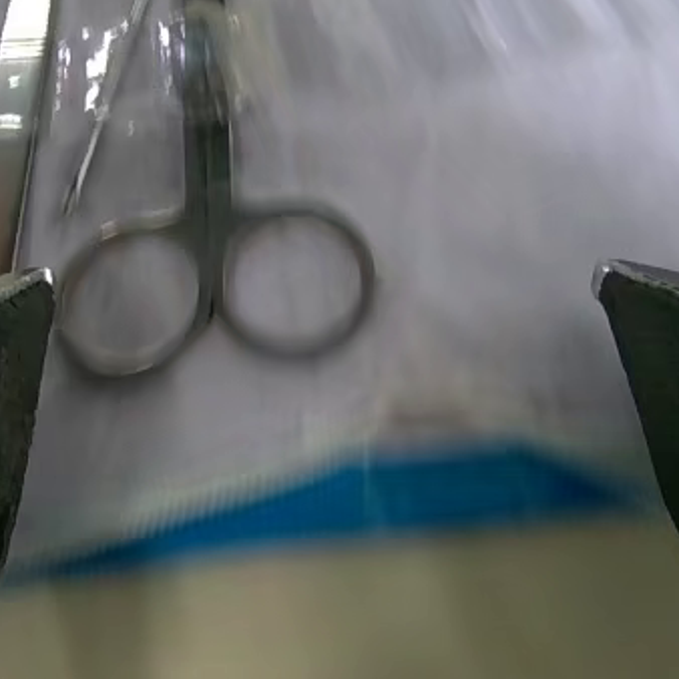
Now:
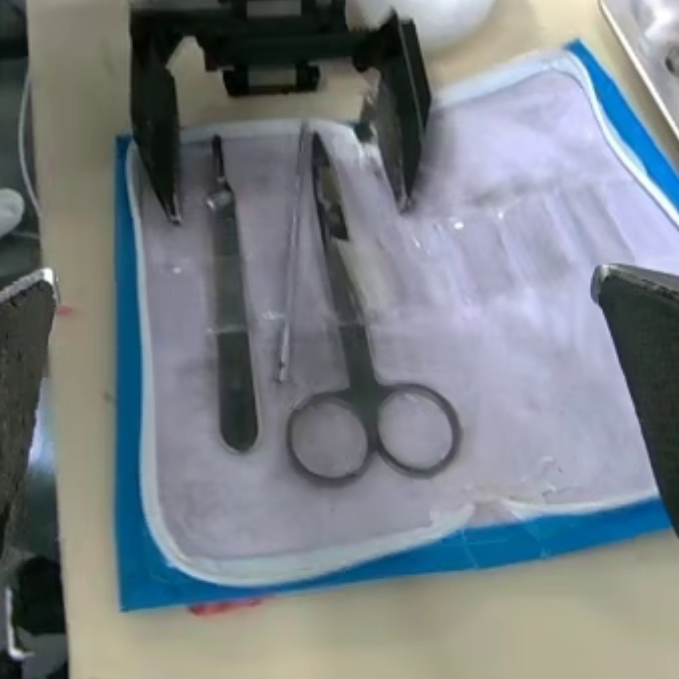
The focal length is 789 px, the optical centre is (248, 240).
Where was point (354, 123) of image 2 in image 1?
out of view
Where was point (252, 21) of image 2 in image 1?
out of view
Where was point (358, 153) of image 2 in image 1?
out of view
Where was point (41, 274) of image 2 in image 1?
on the gripper
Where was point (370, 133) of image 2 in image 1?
out of view
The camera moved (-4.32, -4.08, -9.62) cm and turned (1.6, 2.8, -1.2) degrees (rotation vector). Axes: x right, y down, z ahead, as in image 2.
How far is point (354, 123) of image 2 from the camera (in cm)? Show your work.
Match in image 1: out of view, so can't triangulate
Depth by eye ≈ 29.5 cm
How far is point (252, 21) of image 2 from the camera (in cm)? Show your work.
Match in image 1: out of view, so can't triangulate
Depth by eye ≈ 28.9 cm
